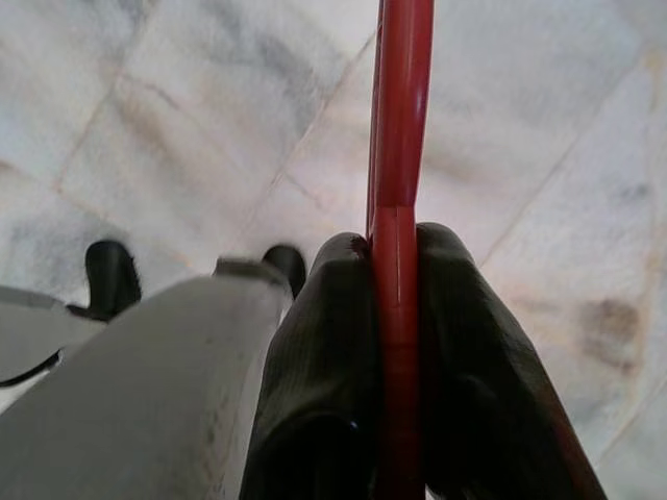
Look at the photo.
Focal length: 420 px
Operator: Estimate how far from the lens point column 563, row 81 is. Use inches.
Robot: 23.2
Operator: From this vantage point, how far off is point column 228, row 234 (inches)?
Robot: 24.1
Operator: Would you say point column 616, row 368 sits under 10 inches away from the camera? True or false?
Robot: False
